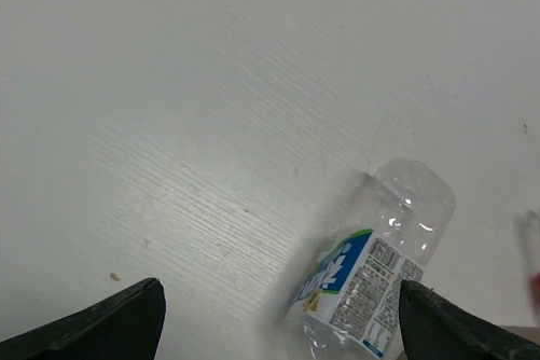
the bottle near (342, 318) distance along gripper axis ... 5cm
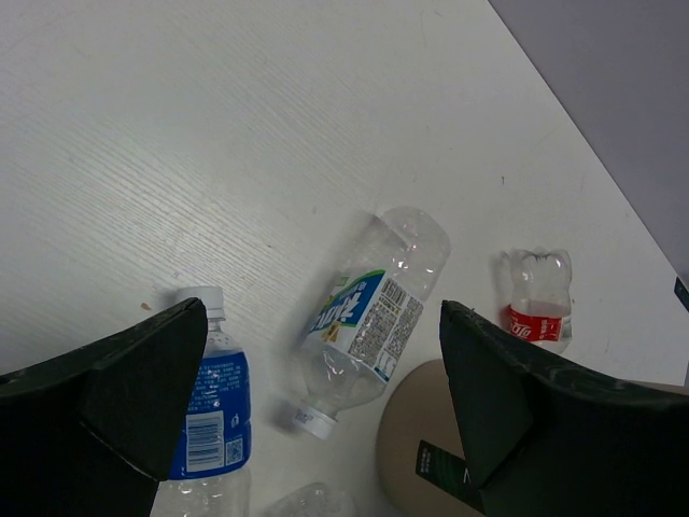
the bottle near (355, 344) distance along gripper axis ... 7cm
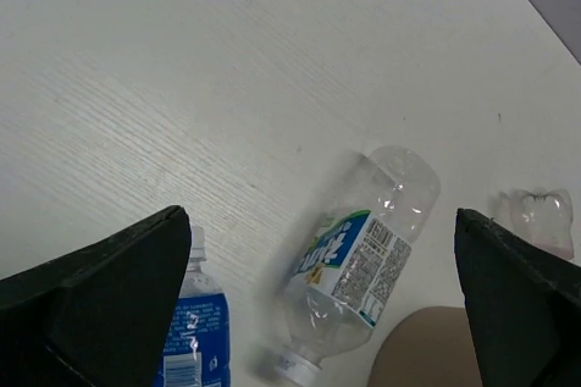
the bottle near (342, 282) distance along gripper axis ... 7cm
